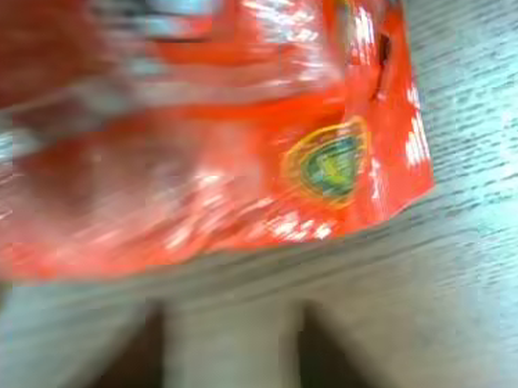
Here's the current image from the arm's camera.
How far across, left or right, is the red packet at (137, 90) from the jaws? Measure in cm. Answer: left: 1.8 cm
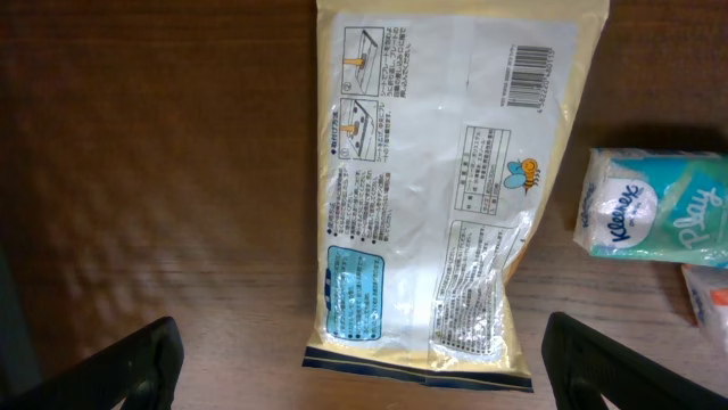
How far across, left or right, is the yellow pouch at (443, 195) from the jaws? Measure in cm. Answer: right: 3.9 cm
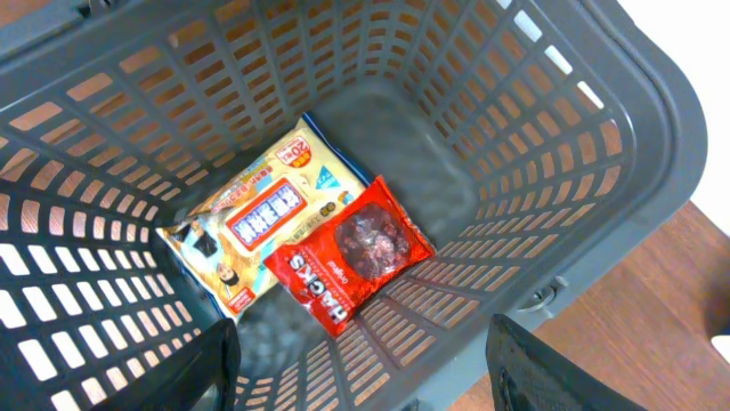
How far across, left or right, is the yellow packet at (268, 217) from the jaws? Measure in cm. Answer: left: 10.7 cm
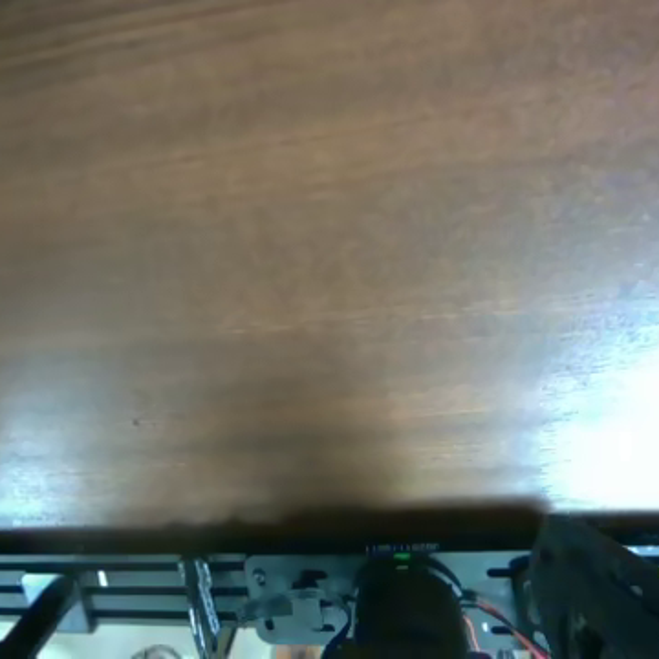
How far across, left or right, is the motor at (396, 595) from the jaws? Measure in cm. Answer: right: 8.7 cm
